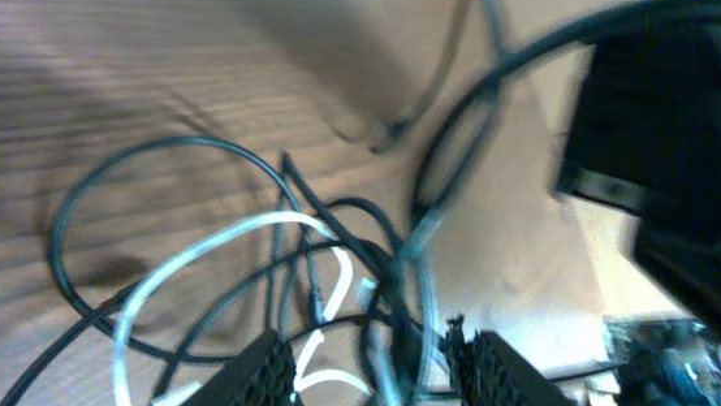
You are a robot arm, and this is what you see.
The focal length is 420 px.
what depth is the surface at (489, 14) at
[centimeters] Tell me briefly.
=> The surface at (489, 14) sits 72.5 centimeters from the camera.
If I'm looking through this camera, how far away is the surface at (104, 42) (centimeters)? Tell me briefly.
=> The distance between the lens and the surface at (104, 42) is 23.7 centimeters.
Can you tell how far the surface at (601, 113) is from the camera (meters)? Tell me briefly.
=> Seen from the camera, the surface at (601, 113) lies at a depth of 0.120 meters.
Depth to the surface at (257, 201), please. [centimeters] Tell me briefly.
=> Along the camera's viewing axis, the surface at (257, 201) is 28.4 centimeters out.
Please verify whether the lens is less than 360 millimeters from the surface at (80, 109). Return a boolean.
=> true
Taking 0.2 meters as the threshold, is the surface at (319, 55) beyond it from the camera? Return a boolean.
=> true
